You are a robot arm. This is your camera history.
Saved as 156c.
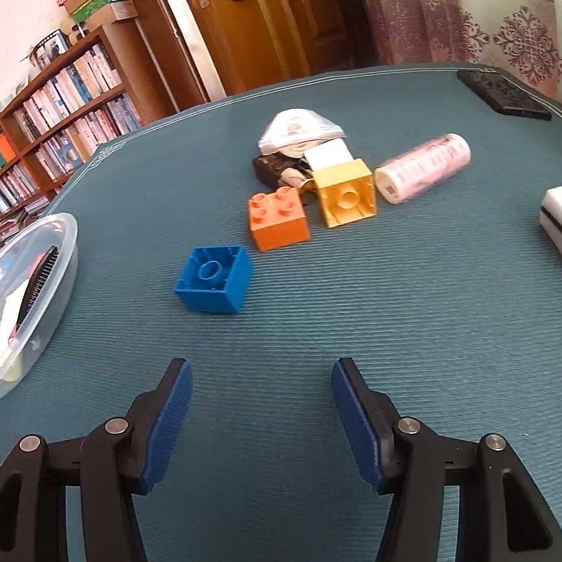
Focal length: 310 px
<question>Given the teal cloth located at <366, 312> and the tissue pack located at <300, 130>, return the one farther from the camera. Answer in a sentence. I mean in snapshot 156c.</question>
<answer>The tissue pack is the more distant one.</answer>
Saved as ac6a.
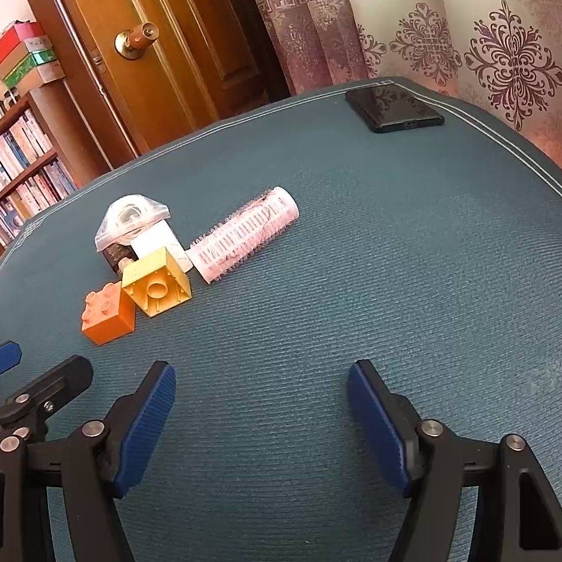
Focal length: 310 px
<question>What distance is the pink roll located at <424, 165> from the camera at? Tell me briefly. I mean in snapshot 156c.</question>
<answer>Depth: 0.16 meters.</answer>
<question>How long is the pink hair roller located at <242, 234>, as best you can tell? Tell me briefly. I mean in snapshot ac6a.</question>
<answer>Roughly 0.07 meters at its longest.</answer>
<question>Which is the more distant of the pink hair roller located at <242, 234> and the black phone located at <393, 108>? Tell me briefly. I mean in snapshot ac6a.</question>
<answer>Looks like the black phone.</answer>
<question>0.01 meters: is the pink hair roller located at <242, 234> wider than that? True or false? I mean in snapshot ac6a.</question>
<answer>True</answer>
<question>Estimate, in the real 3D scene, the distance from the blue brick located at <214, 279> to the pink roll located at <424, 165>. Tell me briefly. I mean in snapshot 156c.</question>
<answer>Looks like 0.14 meters.</answer>
